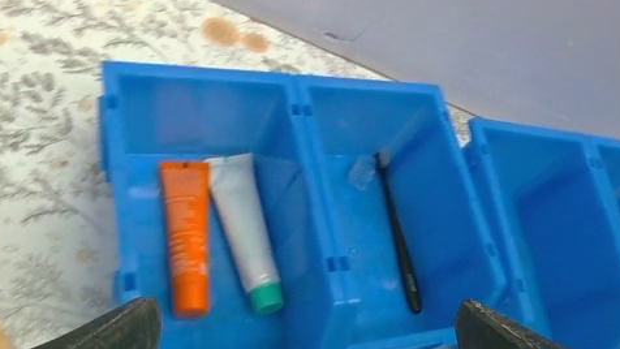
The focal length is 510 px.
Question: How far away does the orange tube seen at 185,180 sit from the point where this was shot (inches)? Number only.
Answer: 18.2

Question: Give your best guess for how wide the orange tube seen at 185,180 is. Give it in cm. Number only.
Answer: 3.3

